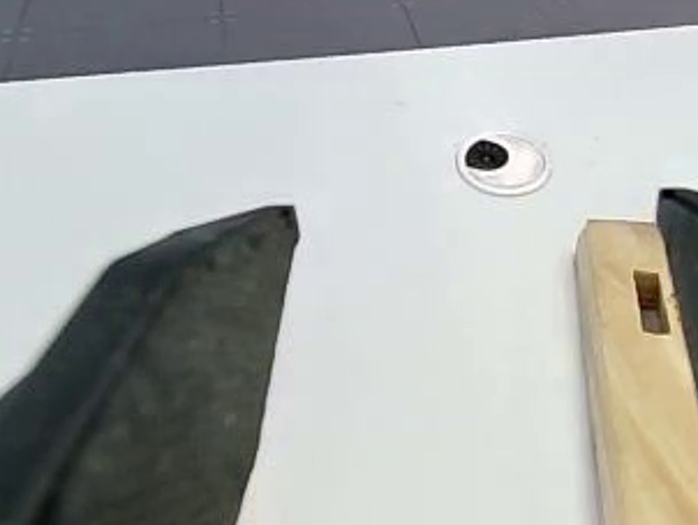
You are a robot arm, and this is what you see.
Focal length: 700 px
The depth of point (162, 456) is 0.070 metres.
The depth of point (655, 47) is 0.493 metres.
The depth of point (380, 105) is 0.458 metres.
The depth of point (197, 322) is 0.075 metres.
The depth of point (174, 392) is 0.071 metres.
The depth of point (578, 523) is 0.277 metres.
